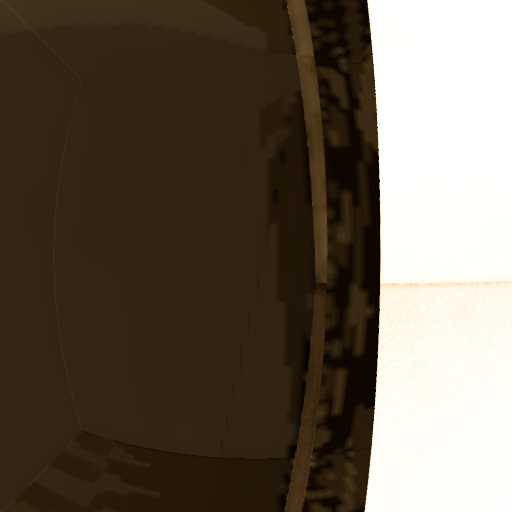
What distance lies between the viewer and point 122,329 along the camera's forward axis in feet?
0.220

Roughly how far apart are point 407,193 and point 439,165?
0.614 feet

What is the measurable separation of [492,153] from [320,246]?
924mm

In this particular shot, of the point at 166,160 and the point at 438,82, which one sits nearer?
the point at 166,160

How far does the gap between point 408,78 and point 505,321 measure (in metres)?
1.260

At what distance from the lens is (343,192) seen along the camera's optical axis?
55 millimetres

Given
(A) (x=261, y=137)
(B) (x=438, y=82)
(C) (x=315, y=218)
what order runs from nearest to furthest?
(A) (x=261, y=137) → (B) (x=438, y=82) → (C) (x=315, y=218)

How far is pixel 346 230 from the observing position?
0.050m

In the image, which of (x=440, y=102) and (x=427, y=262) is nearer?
(x=440, y=102)

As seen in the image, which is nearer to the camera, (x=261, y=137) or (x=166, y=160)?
(x=166, y=160)

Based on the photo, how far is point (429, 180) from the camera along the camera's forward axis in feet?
2.807

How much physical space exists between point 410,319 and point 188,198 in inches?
50.43

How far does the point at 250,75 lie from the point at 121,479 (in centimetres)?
26.9

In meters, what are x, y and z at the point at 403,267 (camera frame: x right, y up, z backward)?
(0.755, -0.059, -1.173)

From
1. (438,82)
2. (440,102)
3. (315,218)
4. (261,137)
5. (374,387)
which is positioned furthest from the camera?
(315,218)

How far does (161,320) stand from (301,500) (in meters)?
0.980

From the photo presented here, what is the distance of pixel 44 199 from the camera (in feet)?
0.138

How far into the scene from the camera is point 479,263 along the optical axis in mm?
1027

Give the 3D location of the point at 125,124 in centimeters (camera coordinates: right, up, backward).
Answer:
(-4.0, 4.0, -6.5)

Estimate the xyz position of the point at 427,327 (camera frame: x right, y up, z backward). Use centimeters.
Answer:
(81.7, -34.1, -100.9)

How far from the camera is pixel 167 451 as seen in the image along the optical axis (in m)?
0.080

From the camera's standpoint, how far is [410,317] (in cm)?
107.7

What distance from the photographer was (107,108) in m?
0.056
